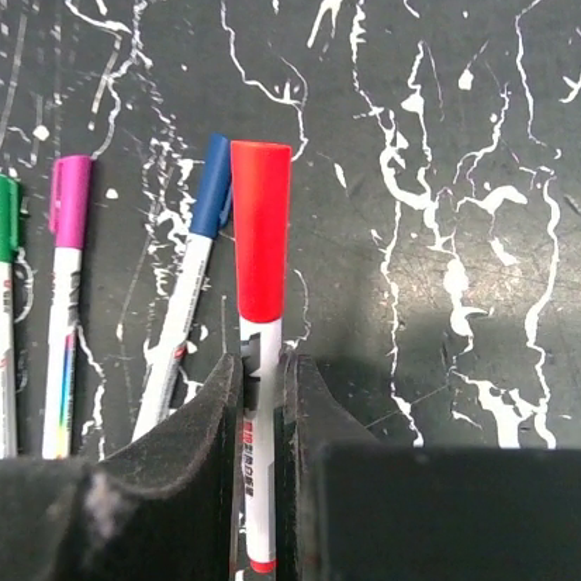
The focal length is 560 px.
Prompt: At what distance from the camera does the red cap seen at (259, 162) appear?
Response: 0.113 metres

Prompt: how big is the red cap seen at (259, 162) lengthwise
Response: 0.041 metres

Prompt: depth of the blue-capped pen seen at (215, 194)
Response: 0.223 metres

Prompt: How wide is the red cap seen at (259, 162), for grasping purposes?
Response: 0.011 metres

